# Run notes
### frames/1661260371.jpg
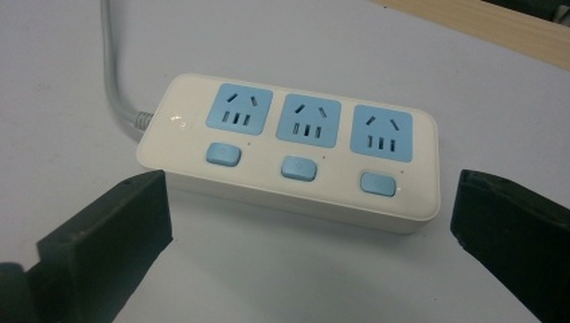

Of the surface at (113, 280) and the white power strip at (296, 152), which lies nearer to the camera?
surface at (113, 280)

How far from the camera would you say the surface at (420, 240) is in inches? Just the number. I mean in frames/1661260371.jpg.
6.6

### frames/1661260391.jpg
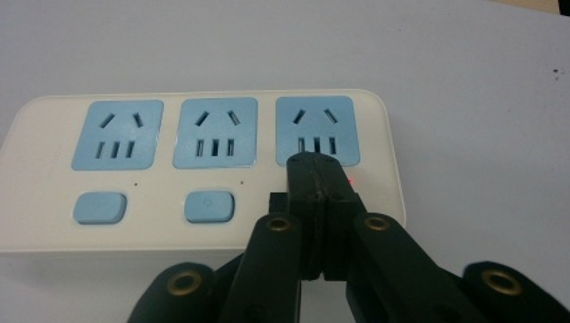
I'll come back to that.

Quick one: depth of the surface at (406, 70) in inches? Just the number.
6.9

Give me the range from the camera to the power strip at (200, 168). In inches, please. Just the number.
4.6

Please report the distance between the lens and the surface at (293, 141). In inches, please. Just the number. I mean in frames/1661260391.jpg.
4.7

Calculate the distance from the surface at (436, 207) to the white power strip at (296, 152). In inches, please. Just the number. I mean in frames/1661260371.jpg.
3.0

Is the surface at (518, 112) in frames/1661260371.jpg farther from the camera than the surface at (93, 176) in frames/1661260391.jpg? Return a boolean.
True

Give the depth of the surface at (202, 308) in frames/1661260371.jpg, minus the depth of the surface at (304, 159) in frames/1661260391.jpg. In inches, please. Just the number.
2.1

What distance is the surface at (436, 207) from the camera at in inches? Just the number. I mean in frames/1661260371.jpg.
5.8

